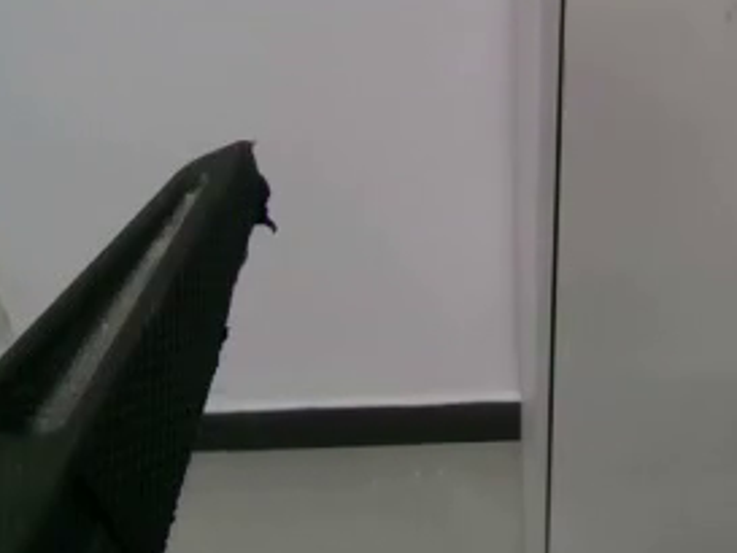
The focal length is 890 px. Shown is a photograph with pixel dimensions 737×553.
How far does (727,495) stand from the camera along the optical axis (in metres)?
0.569

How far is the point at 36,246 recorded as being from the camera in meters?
0.740

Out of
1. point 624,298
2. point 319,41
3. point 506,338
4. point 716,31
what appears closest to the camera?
point 716,31

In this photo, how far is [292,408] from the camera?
0.854 m

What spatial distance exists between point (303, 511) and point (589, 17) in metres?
0.625

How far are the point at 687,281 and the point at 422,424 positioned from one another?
46.3cm

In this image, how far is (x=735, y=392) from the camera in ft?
1.612

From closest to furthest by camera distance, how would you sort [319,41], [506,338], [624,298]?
1. [624,298]
2. [319,41]
3. [506,338]

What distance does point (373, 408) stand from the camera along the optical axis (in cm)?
84.5

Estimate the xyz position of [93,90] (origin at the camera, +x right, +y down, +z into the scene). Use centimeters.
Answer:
(-18.9, -13.1, 64.0)

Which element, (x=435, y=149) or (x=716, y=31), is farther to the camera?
(x=435, y=149)

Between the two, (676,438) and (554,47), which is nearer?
(554,47)

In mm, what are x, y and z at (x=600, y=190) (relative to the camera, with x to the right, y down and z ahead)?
(106, -39, 388)

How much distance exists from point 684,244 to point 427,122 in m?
0.270

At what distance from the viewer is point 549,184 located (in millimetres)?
388

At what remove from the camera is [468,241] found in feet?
2.325

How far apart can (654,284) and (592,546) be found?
0.879 feet

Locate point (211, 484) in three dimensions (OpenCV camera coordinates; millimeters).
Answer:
(-143, 194, 877)

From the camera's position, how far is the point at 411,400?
84.6 cm

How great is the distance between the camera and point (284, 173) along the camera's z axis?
2.215 ft

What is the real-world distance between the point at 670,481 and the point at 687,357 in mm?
129

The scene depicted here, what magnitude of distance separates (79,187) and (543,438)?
397 mm
